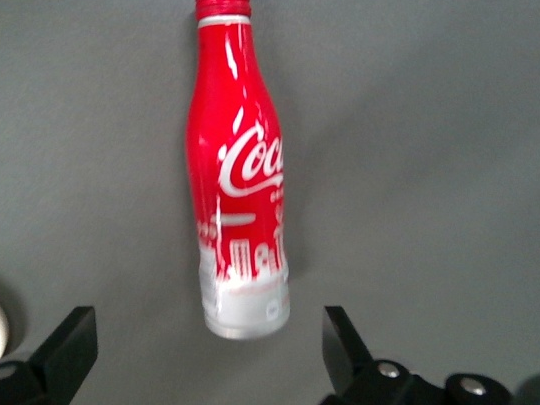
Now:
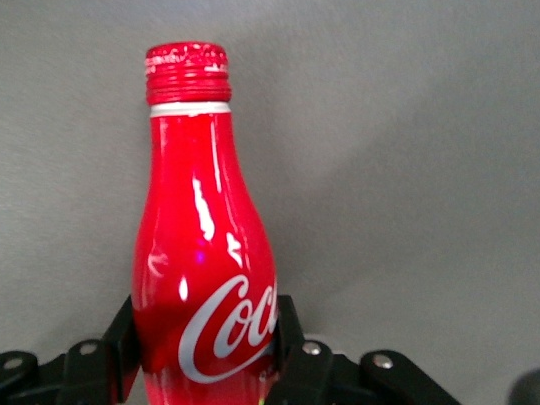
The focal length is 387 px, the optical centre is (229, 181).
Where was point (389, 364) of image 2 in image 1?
on the gripper
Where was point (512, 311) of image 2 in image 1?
[442, 173]
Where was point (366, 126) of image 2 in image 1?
[336, 31]
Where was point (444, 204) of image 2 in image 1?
[393, 91]
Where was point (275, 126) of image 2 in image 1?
[269, 31]
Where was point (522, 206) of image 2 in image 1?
[450, 93]
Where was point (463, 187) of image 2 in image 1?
[407, 78]
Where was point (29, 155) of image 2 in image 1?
[89, 53]
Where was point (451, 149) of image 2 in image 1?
[398, 49]
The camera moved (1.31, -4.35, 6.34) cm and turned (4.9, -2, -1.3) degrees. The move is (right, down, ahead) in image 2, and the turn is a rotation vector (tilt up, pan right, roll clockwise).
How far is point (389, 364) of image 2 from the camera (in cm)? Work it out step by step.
In image 1: it moves with the camera, so can't triangulate
Depth ≈ 9.6 cm
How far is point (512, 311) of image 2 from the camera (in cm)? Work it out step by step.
In image 1: (442, 173)
Lens distortion: small
Without the rotation = (442, 173) rotated by (-4.9, 2, 1.3) degrees = (460, 211)
Parallax in y = 211 - 311 = -100 px
Pixels from centre = 211 - 181 = 30 px
Depth = (focal length × move down - pixels from centre × move ahead) / parallax = (387 × (-4.35) - 30 × 6.34) / (-100) = (-1683.45 - 190.2) / (-100) = -1873.65 / (-100) = 18.7 cm
